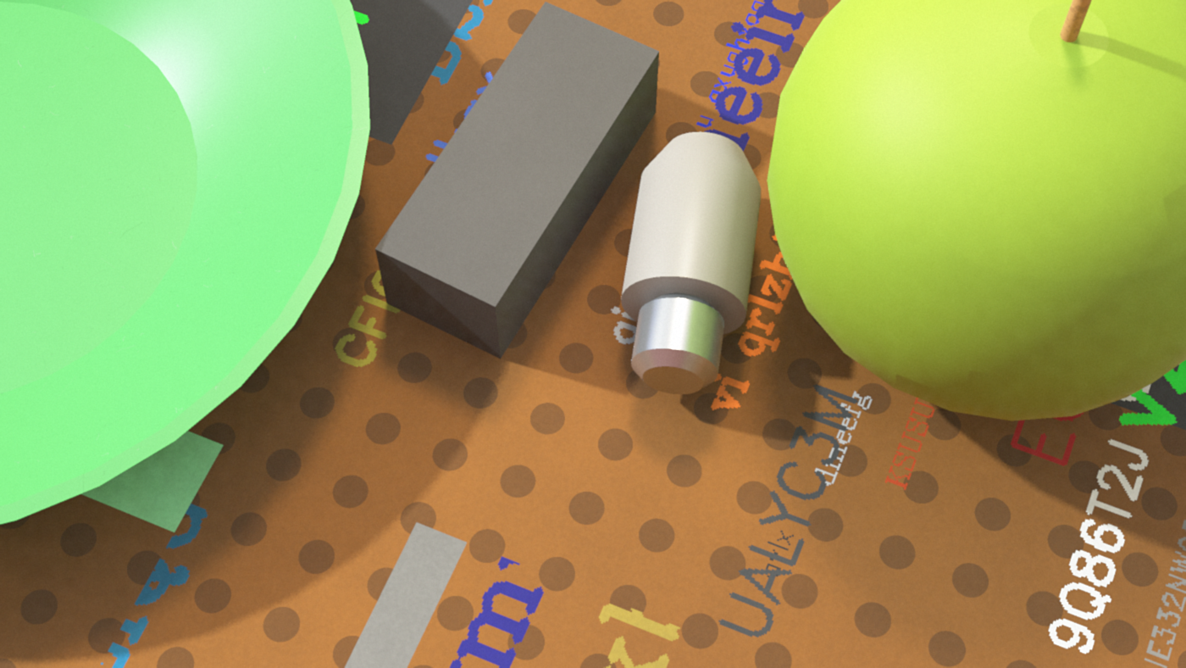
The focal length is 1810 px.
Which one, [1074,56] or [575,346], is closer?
[1074,56]

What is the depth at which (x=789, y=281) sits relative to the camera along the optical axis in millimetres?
326

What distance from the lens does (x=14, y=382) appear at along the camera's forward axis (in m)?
0.31

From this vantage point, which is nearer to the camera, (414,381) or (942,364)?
(942,364)

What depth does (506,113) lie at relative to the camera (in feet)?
1.05

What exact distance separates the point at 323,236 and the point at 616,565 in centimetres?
7.3

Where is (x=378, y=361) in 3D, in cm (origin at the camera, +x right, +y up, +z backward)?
(-3.8, -0.5, -31.8)

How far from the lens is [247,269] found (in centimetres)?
31.0

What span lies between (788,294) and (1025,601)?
68 mm

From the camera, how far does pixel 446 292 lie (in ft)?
1.01

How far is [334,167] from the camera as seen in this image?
0.31 metres

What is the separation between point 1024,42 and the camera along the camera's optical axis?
0.26 meters

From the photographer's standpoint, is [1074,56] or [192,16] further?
[192,16]

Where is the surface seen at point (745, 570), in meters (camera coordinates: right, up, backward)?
(0.025, -0.039, -0.300)

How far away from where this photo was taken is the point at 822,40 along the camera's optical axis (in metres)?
0.28

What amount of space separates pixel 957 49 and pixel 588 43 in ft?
0.28

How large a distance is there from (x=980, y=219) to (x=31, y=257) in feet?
0.55
